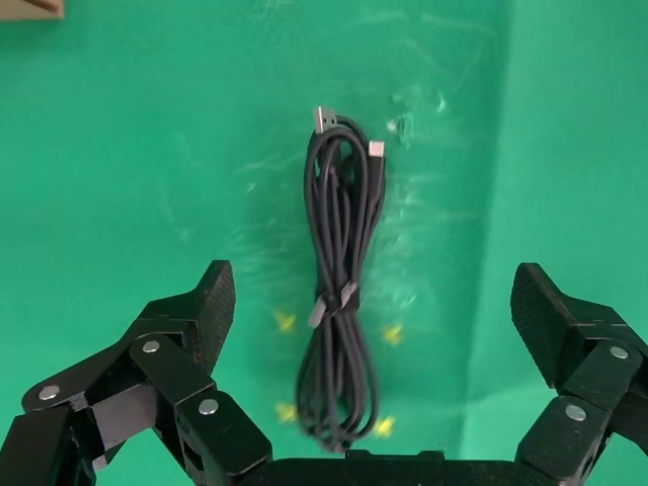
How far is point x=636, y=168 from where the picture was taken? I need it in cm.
22.4 centimeters
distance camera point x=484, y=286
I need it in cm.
24.4 centimeters
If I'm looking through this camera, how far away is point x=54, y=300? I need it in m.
0.279 meters
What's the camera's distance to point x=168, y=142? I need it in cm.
25.0 centimeters
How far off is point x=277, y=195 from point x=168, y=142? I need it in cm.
6.8 centimeters
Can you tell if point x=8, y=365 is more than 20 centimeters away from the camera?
Yes
